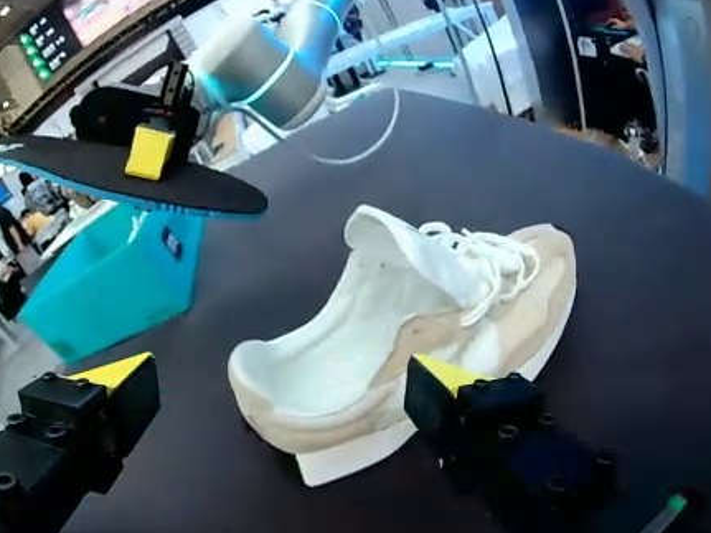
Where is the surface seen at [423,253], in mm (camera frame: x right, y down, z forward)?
(32, -6, 165)

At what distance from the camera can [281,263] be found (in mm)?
492

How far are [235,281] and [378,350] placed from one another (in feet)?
1.029

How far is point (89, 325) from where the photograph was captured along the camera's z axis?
1.434ft

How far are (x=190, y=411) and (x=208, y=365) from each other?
65 millimetres

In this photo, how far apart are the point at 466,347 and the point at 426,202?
0.969ft

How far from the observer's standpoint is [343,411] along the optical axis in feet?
0.620

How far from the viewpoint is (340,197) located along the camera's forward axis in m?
0.575

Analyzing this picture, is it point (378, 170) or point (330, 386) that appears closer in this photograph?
point (330, 386)

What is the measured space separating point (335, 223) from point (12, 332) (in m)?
4.819

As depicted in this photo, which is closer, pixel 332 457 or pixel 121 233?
pixel 332 457

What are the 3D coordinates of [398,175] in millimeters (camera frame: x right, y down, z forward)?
(73, -146, 557)

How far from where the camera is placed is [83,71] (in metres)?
4.697

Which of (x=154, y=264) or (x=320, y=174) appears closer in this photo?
(x=154, y=264)

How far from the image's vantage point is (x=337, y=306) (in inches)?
9.86

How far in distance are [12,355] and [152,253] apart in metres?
4.216

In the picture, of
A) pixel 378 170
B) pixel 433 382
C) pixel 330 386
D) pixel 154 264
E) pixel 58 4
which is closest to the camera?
pixel 433 382

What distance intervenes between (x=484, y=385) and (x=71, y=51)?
772.2cm

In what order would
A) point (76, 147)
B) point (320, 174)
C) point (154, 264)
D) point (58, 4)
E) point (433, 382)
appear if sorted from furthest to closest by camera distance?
point (58, 4) > point (320, 174) > point (154, 264) > point (76, 147) > point (433, 382)

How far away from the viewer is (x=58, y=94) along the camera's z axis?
4615 millimetres

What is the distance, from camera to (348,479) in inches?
9.12

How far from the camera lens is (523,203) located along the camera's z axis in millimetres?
389

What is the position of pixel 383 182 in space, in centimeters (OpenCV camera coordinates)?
(4.8, -13.5, 55.9)
